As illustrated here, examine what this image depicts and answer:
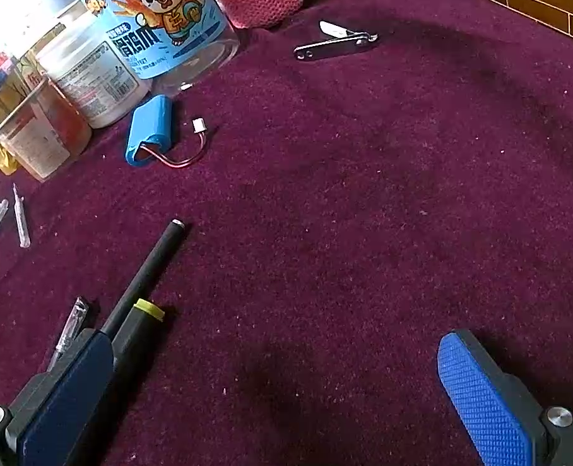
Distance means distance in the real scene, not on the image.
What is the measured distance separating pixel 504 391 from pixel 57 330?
22.6cm

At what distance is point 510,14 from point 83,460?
0.333 metres

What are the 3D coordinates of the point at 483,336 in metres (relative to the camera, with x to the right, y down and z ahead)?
(0.064, 0.034, 0.110)

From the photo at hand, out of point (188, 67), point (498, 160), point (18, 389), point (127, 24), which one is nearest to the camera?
point (498, 160)

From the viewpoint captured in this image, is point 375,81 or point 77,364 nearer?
point 77,364

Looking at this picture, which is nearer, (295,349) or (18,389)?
(295,349)

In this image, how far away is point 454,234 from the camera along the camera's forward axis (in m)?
0.136

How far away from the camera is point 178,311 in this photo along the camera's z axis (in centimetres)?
17.0

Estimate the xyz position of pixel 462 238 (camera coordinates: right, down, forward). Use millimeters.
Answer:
(65, 2, 134)

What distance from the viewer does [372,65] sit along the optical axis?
0.722 feet

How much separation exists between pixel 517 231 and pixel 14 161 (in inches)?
22.35

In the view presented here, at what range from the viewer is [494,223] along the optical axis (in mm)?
131

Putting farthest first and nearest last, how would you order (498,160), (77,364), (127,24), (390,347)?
(127,24)
(498,160)
(390,347)
(77,364)

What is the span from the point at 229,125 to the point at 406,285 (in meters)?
0.162

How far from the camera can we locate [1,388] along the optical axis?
18.8cm

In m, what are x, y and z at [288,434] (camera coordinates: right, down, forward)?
(0.001, 0.067, 0.118)

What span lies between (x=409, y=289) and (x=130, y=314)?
4.65 inches

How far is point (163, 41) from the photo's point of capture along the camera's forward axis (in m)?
0.276

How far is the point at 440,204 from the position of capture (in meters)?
0.146

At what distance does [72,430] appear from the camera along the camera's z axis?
0.077m

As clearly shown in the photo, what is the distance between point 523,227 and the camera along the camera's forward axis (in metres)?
0.124

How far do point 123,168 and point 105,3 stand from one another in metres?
0.137

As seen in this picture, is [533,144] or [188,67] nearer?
[533,144]
